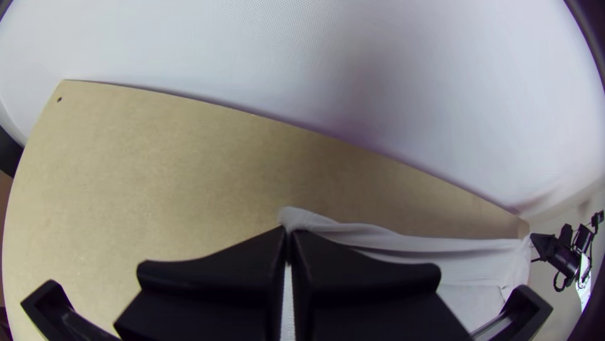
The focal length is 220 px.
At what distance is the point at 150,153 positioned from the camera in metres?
0.137

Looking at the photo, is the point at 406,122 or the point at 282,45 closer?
the point at 282,45

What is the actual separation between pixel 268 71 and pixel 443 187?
24.3 centimetres

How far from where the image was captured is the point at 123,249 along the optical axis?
4.26 inches

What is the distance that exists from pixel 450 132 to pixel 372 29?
144 mm

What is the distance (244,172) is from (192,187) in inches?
1.52

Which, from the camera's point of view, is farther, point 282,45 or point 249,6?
point 282,45

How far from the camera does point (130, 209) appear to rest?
0.119 m

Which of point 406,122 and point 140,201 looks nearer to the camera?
point 140,201

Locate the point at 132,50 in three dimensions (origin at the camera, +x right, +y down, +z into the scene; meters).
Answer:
(-0.126, -0.098, 0.120)

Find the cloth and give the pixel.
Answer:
(391, 242)

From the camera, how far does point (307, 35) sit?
0.116 meters

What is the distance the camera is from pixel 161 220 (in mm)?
125

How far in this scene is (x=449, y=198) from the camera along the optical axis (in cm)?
22.2

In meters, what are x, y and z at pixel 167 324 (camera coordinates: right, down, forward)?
(-0.023, 0.029, 0.029)

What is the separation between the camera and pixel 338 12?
0.322 ft

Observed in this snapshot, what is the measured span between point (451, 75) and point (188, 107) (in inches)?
8.23

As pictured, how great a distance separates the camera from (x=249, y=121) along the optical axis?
0.170m
